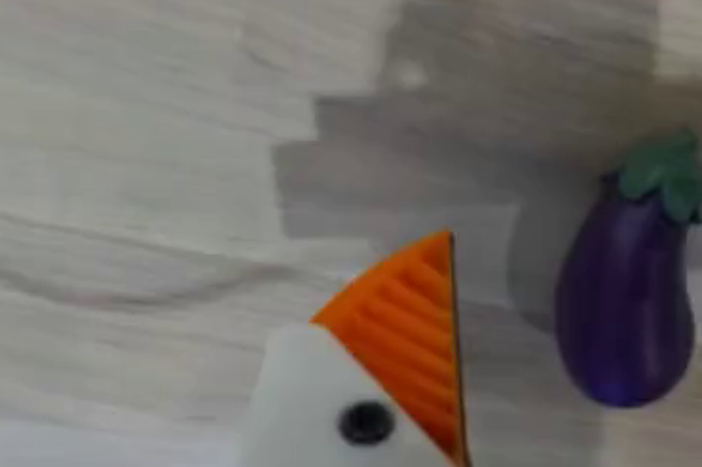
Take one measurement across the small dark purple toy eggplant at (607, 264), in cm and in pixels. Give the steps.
Actual span ≈ 3.5 cm
Opposite edges: (563, 260), (684, 272)
Span in the image = √((684 - 563)² + (272 - 260)²) = 122 px
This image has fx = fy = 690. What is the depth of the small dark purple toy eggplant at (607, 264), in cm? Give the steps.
Distance = focal length × actual span / span in the image = 690 × 3.5 / 122 = 19.8 cm
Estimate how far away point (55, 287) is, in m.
0.224
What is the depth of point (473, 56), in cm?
20.1
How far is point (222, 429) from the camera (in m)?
0.256
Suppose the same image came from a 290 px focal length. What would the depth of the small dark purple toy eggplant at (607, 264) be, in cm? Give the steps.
Distance = focal length × actual span / span in the image = 290 × 3.5 / 122 = 8.3 cm
